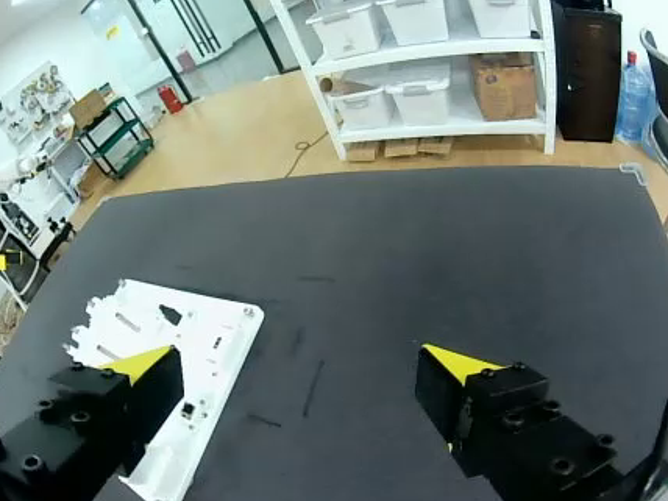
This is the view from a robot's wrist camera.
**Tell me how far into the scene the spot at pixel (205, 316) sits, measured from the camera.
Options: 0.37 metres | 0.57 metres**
0.37 metres

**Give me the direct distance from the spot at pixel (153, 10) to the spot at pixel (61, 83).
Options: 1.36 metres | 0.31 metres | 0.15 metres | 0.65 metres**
1.36 metres

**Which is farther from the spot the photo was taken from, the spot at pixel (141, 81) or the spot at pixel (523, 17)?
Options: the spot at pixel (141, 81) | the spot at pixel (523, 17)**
the spot at pixel (141, 81)

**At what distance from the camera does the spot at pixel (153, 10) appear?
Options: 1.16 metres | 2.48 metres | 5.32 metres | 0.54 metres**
2.48 metres

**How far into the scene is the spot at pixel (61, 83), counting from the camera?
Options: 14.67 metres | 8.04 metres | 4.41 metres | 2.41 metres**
2.41 metres

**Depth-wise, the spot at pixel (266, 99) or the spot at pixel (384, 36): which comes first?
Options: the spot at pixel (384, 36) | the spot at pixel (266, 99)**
the spot at pixel (384, 36)

